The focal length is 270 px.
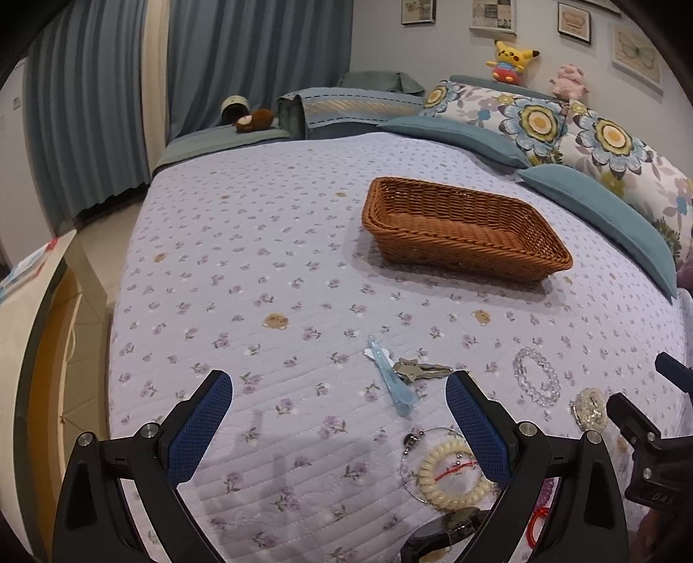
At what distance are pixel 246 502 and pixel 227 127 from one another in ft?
6.343

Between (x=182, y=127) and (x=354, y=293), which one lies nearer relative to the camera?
(x=354, y=293)

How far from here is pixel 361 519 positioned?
12.1cm

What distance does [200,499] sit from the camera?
119 millimetres

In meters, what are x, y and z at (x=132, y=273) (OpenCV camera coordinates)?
(-0.289, -0.032, 0.289)

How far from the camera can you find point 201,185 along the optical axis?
1.748 feet

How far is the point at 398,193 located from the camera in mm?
416

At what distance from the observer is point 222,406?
0.098 m

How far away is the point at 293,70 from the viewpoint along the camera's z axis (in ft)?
5.332

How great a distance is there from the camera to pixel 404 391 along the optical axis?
195mm

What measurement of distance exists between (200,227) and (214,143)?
1.007 meters

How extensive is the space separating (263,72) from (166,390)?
7.735 feet

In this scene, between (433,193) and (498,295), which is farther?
(433,193)

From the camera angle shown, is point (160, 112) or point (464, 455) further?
point (160, 112)

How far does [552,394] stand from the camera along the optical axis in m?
0.185

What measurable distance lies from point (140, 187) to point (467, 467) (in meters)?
2.562

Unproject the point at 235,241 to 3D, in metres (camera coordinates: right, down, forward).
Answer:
(-0.144, -0.074, 0.343)
